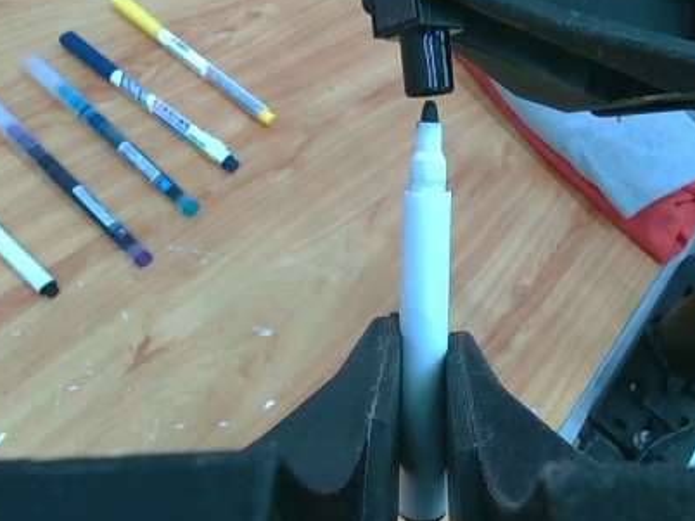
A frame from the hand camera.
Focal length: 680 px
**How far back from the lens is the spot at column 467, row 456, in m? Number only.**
0.080

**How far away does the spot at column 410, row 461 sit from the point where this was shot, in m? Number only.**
0.125

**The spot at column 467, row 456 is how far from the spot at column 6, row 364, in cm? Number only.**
32.1

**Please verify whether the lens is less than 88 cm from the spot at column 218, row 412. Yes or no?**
Yes

